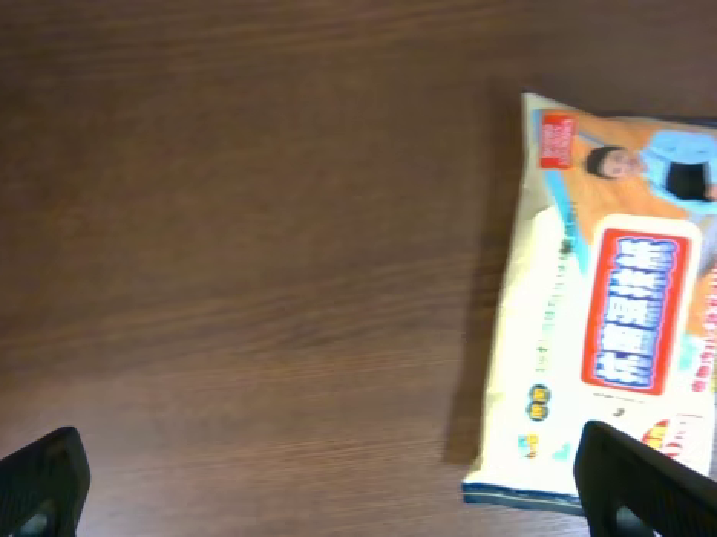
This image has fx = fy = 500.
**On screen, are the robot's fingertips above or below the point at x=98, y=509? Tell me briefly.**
The robot's fingertips appear above the point at x=98, y=509 in the camera image.

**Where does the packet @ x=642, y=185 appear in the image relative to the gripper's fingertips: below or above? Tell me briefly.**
In the image, the packet @ x=642, y=185 is above the gripper's fingertips.

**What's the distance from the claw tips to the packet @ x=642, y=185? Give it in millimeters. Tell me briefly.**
Around 238 mm to the packet.

